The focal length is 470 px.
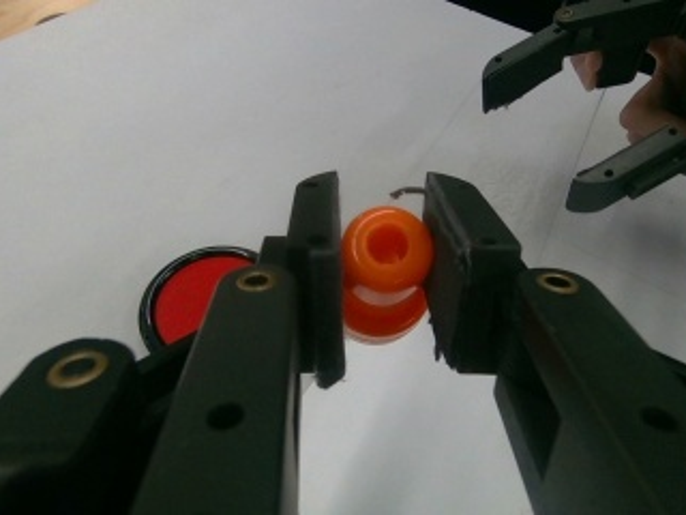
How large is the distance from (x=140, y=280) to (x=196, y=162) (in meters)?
0.087

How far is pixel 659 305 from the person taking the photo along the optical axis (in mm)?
259

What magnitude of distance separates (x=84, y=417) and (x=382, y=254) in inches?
2.72

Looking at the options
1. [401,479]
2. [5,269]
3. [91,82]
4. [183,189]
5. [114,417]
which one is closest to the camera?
[114,417]

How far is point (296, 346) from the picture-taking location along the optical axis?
0.228 feet

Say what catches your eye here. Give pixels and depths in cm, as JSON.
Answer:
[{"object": "orange stamp", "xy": [384, 271], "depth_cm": 10.1}]

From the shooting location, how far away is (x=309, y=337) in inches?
3.39

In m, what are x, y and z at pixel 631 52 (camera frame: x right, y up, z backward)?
(0.133, 0.095, -0.212)

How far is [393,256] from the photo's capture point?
107mm

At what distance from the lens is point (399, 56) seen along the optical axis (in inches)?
15.02

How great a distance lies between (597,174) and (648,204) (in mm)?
186

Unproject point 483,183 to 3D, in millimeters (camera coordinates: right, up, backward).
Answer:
(91, 48, -301)

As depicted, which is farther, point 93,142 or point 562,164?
point 562,164

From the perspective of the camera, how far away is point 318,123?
31.7 cm

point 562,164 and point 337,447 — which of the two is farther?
point 562,164

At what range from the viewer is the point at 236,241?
0.249m

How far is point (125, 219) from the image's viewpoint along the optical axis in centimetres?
24.8

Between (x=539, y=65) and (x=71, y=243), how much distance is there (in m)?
0.237
